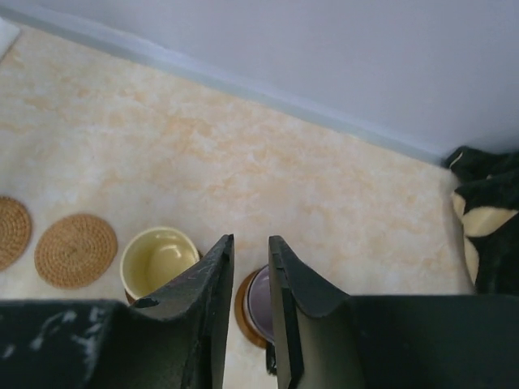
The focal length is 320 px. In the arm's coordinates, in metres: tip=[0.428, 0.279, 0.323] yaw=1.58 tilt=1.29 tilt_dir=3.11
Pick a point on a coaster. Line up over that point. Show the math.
Coaster: at (76, 250)
Spot straight below the gripper: (222, 302)
Error right in the image ≈ -0.194 m
Error up in the image ≈ 0.061 m
Image right, in the arm's axes = (cos(yaw), sin(yaw)) = (cos(1.58), sin(1.58)) = (-0.009, 1.000)
Image up, in the arm's axes = (-sin(yaw), cos(yaw)) = (-1.000, -0.009)
Move = error right · image right + error up · image up = -0.194 · (-0.009, 1.000) + 0.061 · (-1.000, -0.009) = (-0.059, -0.195) m
Goal = tip + move = (0.428, 0.279) + (-0.059, -0.195) = (0.369, 0.084) m
Distance to move = √((-0.059)² + (-0.195)²) = 0.204 m
Lined up already (within 0.02 m)? 0.204 ≥ 0.02, so no
